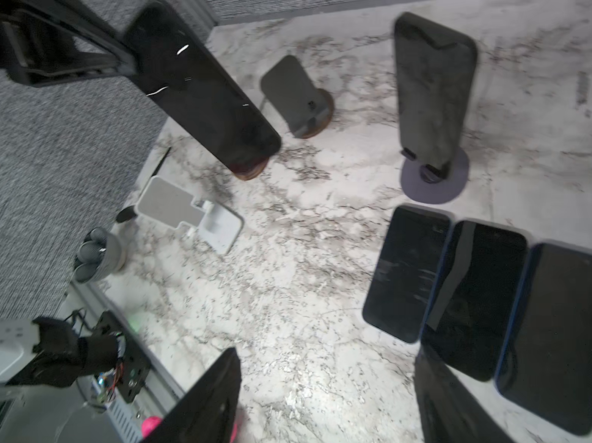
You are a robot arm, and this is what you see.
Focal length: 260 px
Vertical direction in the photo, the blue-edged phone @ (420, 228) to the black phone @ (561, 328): down.
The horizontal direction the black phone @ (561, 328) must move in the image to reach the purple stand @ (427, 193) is left.
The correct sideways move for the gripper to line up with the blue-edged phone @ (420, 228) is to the right.
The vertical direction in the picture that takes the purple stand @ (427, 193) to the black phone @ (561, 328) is down.
